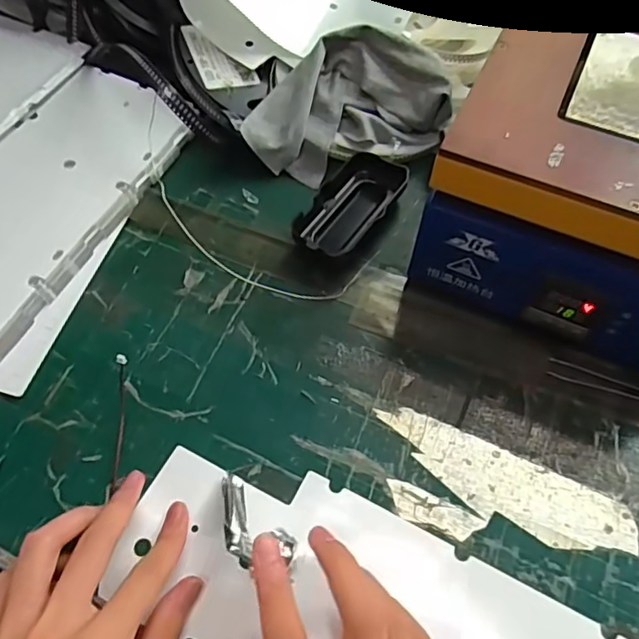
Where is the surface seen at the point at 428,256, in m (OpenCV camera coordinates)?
(0.077, -0.044, 0.394)

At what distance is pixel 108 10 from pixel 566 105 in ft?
1.415

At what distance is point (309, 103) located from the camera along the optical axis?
46.4 cm

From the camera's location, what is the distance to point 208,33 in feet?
1.632

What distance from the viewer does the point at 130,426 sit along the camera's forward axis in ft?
1.187

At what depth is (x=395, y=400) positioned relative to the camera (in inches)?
14.88

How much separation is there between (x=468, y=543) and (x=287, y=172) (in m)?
0.321

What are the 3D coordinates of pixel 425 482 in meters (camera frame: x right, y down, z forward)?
(0.067, 0.102, 0.351)

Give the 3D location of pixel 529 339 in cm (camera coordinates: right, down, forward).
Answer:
(15.2, 1.4, 40.4)

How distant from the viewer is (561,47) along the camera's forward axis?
1.198ft

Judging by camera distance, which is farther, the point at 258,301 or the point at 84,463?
the point at 258,301

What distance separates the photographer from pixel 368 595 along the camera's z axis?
252 mm

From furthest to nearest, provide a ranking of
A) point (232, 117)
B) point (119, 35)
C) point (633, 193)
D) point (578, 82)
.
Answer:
point (119, 35), point (232, 117), point (578, 82), point (633, 193)

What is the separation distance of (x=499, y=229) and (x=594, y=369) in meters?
0.128

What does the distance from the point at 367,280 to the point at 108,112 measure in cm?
27.3

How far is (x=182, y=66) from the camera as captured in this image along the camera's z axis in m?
0.489

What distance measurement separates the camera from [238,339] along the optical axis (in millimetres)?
399

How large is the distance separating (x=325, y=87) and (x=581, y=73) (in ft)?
0.677

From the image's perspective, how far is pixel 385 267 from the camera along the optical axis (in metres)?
0.428

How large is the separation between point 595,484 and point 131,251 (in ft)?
1.202

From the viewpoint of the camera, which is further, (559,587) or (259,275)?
(259,275)

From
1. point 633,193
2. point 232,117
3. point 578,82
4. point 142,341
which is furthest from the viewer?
point 232,117

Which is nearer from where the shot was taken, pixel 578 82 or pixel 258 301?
pixel 578 82
